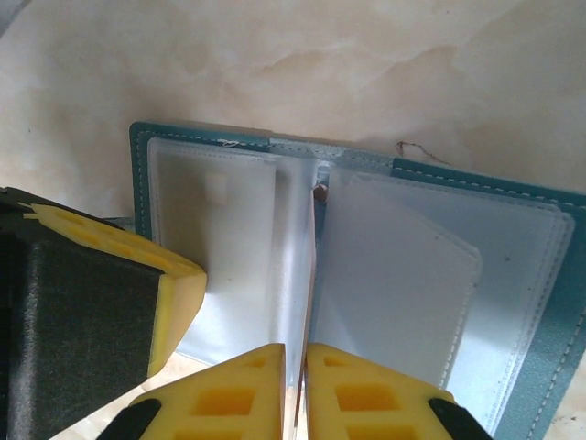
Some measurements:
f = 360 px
Prompt: i need the depth for the upright sleeve leaf at x=307, y=266
Use cm.
Response: Depth: 12.8 cm.

Prompt: depth from camera for the point at x=330, y=197
Use cm.
Response: 12.1 cm or so.

Prompt: At what distance from the camera does the point at x=518, y=312 appear? Use cm.
Response: Estimated at 11.1 cm.

Prompt: What's the camera depth reading for the point at x=550, y=130? Use cm.
Response: About 9.7 cm.

